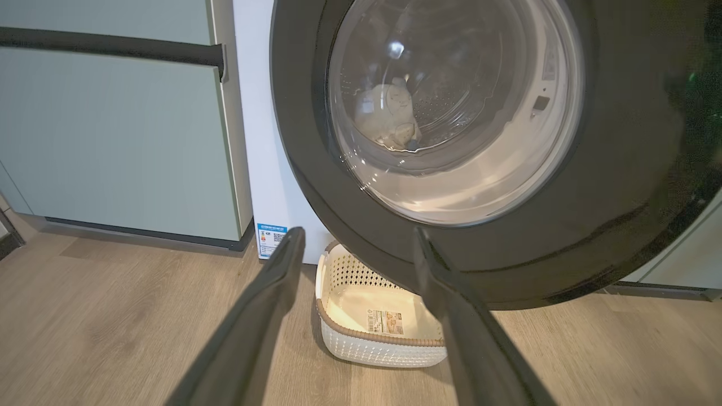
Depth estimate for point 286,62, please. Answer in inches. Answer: Roughly 14.9 in.
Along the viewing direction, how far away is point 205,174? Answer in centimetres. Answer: Somewhere near 53.6 cm.
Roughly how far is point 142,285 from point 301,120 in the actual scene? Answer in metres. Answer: Approximately 0.553 m.
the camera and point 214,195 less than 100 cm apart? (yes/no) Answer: Yes.
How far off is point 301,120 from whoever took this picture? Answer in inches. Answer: Point 301,120 sits about 17.1 in away.
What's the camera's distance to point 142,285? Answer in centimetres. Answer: Estimated at 62.4 cm.
